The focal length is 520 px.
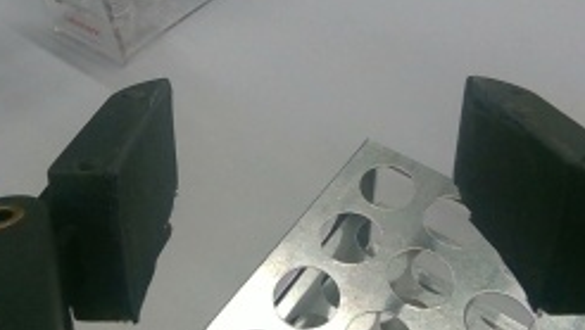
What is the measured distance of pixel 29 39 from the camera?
1.167 ft

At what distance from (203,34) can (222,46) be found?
0.02m

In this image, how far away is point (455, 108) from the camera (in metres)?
0.30

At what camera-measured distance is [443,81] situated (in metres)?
0.31

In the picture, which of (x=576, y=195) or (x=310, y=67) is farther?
(x=310, y=67)

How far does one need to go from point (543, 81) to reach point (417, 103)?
0.08 meters

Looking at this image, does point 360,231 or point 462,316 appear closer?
point 462,316

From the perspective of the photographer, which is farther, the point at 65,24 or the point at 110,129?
the point at 65,24

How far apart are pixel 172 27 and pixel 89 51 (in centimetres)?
5.9

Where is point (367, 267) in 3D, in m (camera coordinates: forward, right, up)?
(0.154, 0.022, -0.029)

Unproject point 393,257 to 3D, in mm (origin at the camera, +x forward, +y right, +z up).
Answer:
(156, 30, -27)

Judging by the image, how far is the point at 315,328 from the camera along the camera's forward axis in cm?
14.2

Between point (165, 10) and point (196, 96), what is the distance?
0.08m

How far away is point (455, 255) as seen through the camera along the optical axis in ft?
0.51

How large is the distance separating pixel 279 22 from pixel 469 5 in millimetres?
137

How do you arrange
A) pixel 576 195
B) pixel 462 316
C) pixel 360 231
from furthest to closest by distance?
pixel 360 231, pixel 462 316, pixel 576 195

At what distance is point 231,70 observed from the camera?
328 mm

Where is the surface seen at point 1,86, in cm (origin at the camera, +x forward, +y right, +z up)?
(32.4, -18.7, 5.0)

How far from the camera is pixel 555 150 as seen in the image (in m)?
0.08

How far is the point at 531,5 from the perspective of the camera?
362 mm

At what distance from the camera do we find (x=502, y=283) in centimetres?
14.9

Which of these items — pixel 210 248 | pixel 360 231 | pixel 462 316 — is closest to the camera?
pixel 462 316

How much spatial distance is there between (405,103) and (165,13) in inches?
6.80
